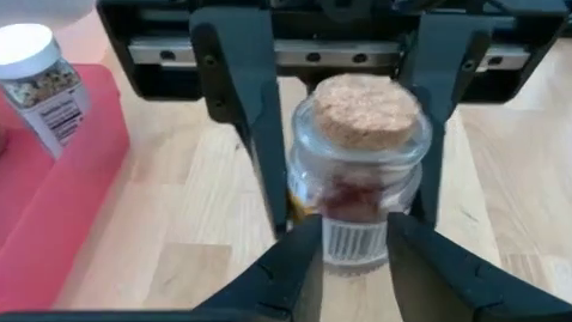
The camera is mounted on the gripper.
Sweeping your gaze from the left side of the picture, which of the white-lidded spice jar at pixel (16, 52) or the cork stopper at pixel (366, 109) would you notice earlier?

The white-lidded spice jar.

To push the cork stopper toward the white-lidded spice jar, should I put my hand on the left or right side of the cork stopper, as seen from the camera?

Right.

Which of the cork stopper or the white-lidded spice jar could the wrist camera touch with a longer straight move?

The white-lidded spice jar.

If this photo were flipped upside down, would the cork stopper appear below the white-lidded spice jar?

No.

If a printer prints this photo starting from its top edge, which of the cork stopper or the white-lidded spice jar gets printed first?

The white-lidded spice jar.

